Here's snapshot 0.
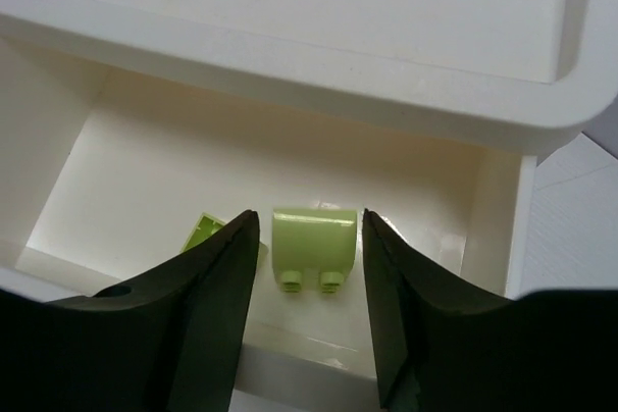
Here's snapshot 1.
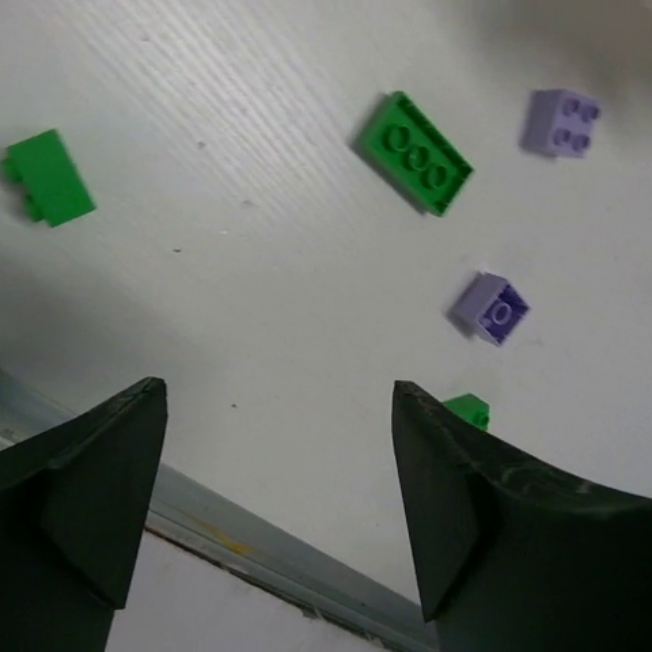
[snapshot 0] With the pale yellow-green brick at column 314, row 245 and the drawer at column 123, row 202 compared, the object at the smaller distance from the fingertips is the pale yellow-green brick.
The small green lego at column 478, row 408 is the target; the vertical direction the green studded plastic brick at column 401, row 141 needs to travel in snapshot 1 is down.
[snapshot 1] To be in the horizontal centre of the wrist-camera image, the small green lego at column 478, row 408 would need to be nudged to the left.
